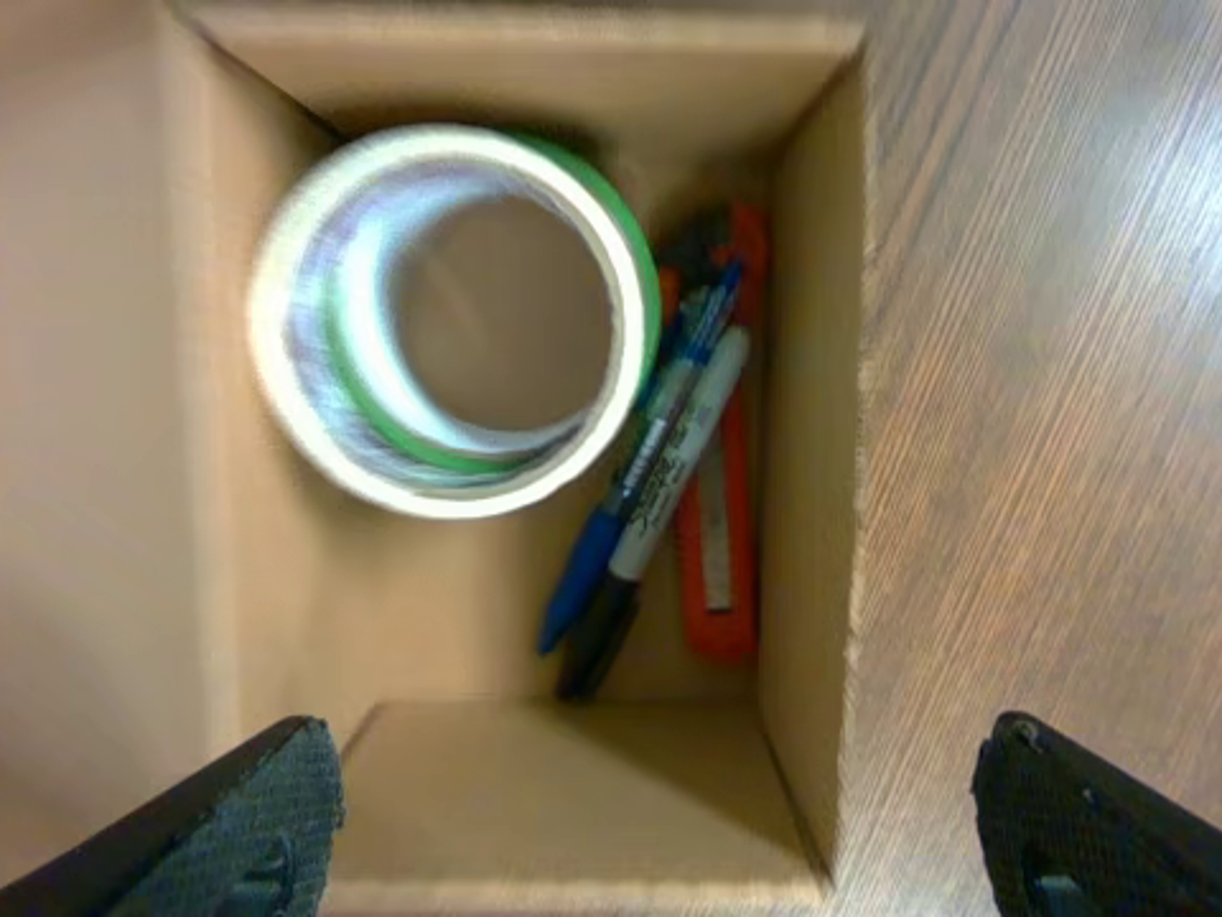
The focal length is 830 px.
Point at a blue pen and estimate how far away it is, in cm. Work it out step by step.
Position in the image: (673, 385)
Endpoints: (541, 653), (734, 263)
Apparent size = sqrt((734 - 541)**2 + (653 - 263)**2) = 435 px
Real size ~ 14.3 cm
Distance from the camera = focal length * real size / apparent size = 830 * 14.3 / 435 = 27.3 cm
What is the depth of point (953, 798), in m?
0.30
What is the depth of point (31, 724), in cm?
27.9
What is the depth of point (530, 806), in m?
0.22
